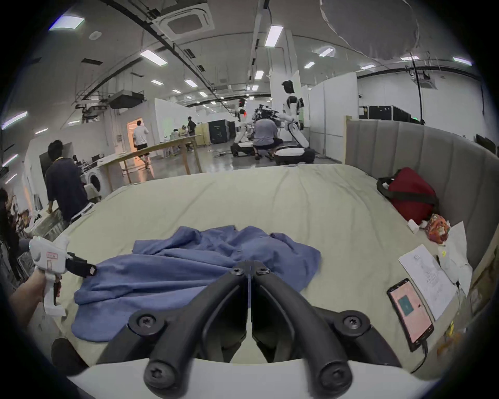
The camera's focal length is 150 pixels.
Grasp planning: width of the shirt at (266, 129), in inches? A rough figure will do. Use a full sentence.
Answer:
Measured across, the shirt at (266, 129) comes to 19 inches.
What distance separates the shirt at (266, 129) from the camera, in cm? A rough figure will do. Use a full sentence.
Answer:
The z-distance from the camera to the shirt at (266, 129) is 274 centimetres.
